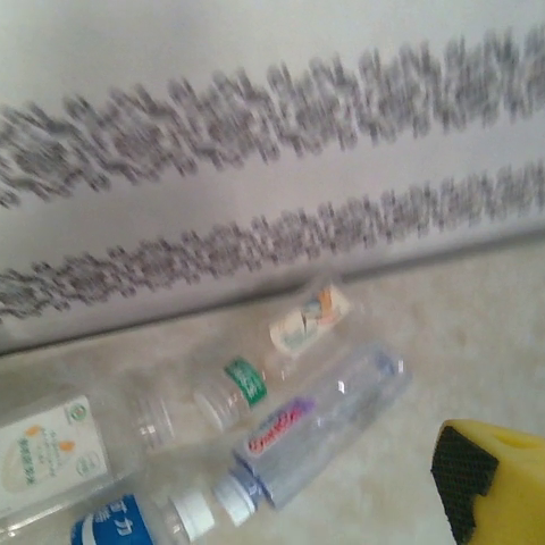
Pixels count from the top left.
Which way does the orange-label bottle at (313, 318) slide in the picture if it's pulled toward the blue-label bottle at (122, 525), right or left? Answer: Left.
Hit the blue-label bottle at (122, 525) from its right side, as seen in the image: would it move toward the picture's middle? Answer: No.
If this photo were printed on thin paper and viewed from the front, which side would the flat bottle at (52, 450) be on, left or right? Answer: Left.
A person stands across from the camera looking straight at it. To that person, is the orange-label bottle at (313, 318) on the left or right side of the flat bottle at (52, 450)? Answer: Left.
